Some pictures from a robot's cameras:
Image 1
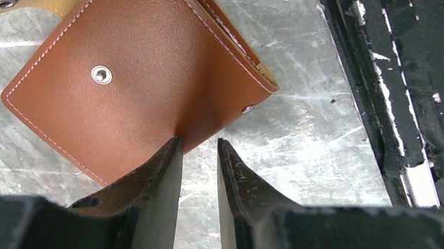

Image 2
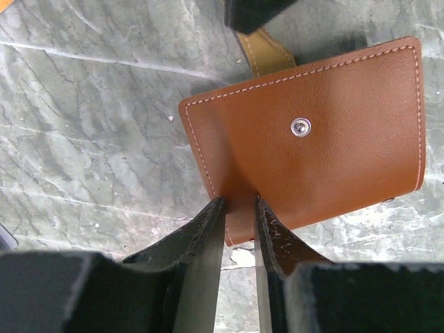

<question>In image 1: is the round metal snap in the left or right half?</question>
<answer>left</answer>
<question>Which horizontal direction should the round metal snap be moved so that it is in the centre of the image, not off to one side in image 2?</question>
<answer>left</answer>
